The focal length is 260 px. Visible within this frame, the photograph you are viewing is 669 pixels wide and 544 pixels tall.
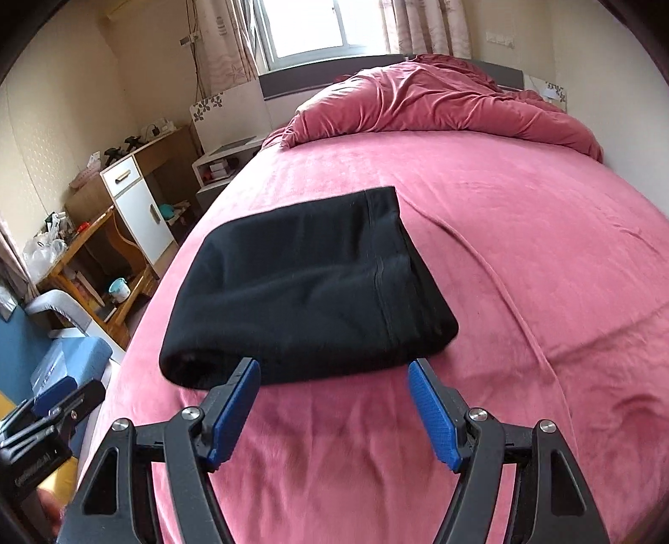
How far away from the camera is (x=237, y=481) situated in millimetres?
158

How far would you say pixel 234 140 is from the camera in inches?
61.76

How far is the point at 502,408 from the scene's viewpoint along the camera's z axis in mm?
164

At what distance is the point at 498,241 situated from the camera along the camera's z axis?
0.318 meters

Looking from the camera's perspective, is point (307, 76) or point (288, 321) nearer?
point (288, 321)

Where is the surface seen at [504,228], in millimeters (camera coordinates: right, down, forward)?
(262, -72, 339)

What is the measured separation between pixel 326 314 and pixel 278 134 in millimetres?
1336

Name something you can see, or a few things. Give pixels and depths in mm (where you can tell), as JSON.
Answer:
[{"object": "pink bed", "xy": [526, 233], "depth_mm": 323}, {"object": "window", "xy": [310, 26]}, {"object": "black pants", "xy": [302, 287], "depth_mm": 228}, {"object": "crumpled quilt", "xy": [441, 101], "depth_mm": 797}]

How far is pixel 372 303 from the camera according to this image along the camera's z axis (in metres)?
0.187

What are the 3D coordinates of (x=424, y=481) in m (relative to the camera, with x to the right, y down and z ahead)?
(0.070, 0.158, 0.143)

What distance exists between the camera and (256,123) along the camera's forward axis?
1491mm

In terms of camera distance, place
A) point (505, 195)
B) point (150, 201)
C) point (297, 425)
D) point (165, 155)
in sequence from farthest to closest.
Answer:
1. point (165, 155)
2. point (150, 201)
3. point (505, 195)
4. point (297, 425)

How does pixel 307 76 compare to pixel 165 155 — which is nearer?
pixel 307 76

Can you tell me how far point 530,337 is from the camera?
0.667 ft

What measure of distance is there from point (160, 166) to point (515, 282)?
7.469ft

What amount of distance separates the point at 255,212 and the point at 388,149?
430 mm

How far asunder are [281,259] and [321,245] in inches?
1.77

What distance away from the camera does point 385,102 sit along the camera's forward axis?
2.722ft
